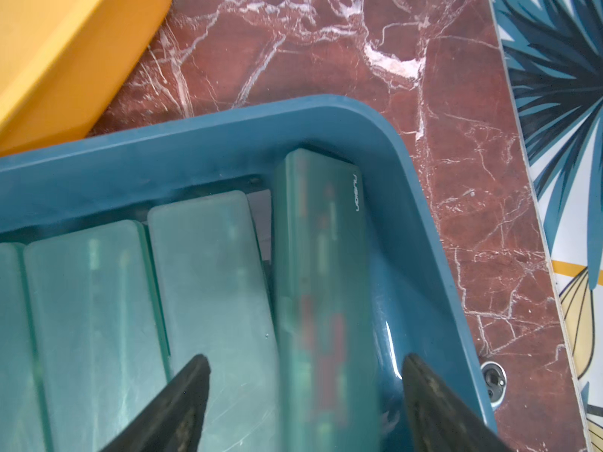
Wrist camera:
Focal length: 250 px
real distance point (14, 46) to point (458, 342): 38 centimetres
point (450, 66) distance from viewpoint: 26 centimetres
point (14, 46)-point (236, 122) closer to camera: Point (236, 122)
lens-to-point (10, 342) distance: 16 centimetres
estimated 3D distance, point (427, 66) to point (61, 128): 32 centimetres
